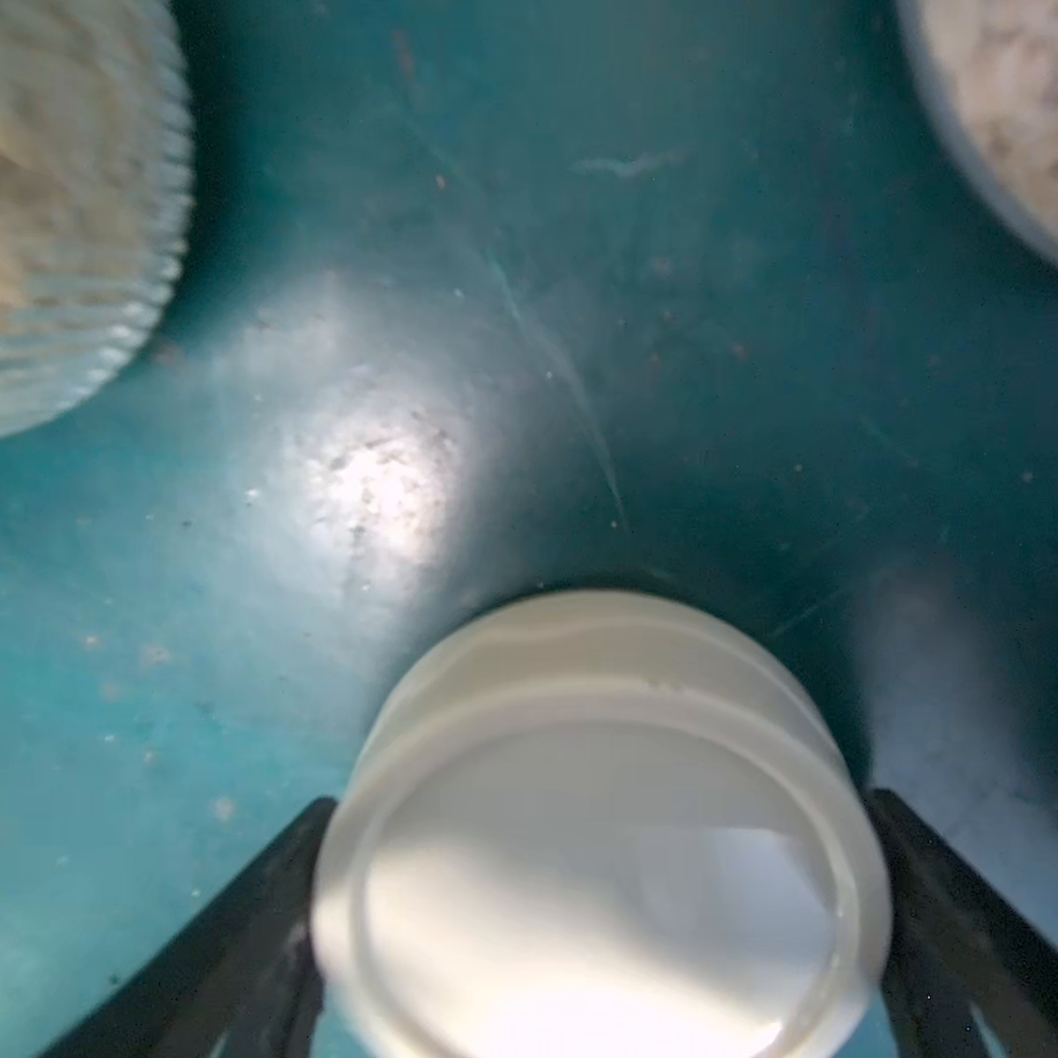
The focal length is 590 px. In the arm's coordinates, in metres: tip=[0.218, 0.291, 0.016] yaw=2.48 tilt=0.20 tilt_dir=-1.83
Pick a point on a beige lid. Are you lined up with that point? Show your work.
Beige lid: pixel (599, 868)
Spot straight below the gripper: (589, 834)
Gap right in the image ~ 0.003 m
Gap up in the image ~ 0.011 m (as if seen from straight overhead; perspective puts the point's pixel below the landing spot)
Image right, in the arm's axes = (cos(yaw), sin(yaw)) = (cos(2.48), sin(2.48)) = (-0.789, 0.614)
Image up, in the arm's axes = (-sin(yaw), cos(yaw)) = (-0.614, -0.789)
Move = gap right * image right + gap up * image up = 0.003 * (-0.789, 0.614) + 0.011 * (-0.614, -0.789) = (-0.009, -0.007) m
Goal = tip + move = (0.218, 0.291) + (-0.009, -0.007) = (0.209, 0.284) m
Length of the move = sqrt((-0.009)**2 + (-0.007)**2) = 0.011 m
Lined up (within 0.02 m)? 0.011 < 0.02, so yes
